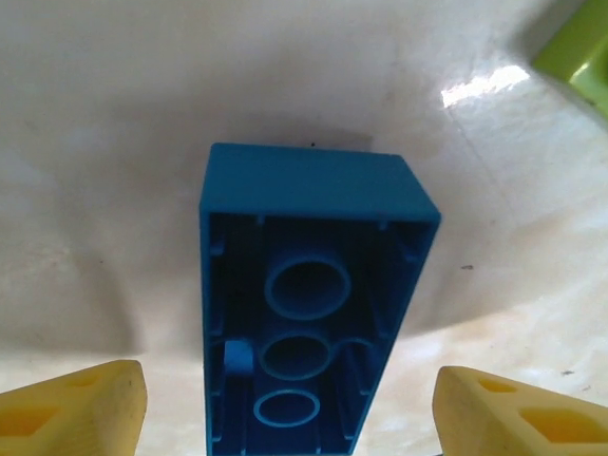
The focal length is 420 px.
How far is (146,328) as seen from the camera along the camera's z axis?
0.308 ft

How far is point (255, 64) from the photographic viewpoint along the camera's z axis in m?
0.063

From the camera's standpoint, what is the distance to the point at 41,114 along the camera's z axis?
0.064 m

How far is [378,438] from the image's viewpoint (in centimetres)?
13.3

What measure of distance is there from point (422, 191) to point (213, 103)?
3.5 centimetres

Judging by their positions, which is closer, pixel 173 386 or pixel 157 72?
pixel 157 72

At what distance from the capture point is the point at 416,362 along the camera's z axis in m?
0.111

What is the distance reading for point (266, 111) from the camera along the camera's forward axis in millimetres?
68

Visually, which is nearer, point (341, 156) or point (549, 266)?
point (341, 156)

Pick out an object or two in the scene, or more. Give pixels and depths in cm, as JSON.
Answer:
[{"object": "blue brick", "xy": [310, 324], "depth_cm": 6.9}]

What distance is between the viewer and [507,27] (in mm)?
64

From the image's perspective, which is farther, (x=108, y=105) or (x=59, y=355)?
(x=59, y=355)

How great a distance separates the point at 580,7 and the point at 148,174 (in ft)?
0.239

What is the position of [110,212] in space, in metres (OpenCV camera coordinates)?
(-0.036, -0.003, 0.075)

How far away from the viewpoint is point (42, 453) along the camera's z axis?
56 millimetres

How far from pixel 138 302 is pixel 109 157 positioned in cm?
3.5

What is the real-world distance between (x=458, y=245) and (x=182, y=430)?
3.69 inches

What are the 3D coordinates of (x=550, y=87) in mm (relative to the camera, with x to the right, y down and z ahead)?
(41, -23, 70)
